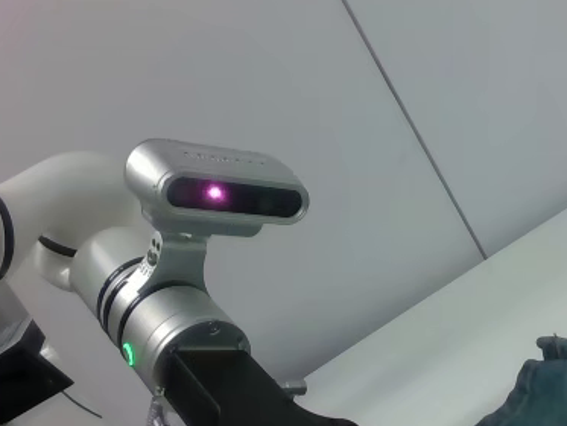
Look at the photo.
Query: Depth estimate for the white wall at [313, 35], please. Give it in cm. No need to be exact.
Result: ~84 cm
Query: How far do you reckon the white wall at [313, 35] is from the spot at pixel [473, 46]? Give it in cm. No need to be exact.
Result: ~16 cm
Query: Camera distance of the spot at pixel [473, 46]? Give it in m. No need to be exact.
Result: ~0.87 m
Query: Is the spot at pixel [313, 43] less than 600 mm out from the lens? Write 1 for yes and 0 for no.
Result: 0
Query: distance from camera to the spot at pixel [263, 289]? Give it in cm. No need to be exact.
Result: ~87 cm
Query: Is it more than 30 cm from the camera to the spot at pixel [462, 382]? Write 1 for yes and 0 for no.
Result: 1
